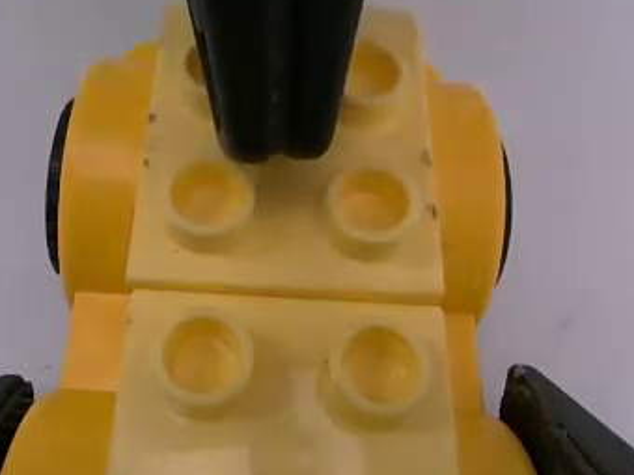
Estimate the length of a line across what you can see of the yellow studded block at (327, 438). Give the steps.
Real span ≈ 3.0 cm
Endpoints: (112, 438), (455, 438)
Apparent span = 455 - 112 = 343 px
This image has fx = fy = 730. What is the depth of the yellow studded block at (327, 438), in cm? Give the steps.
Distance from the camera = focal length * real span / apparent span = 730 * 3.0 / 343 = 6.4 cm
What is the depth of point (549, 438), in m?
0.076
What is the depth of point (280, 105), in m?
0.066
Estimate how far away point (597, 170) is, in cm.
13.0
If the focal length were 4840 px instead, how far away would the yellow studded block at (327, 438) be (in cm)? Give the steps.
Distance from the camera = focal length * real span / apparent span = 4840 * 3.0 / 343 = 42.3 cm
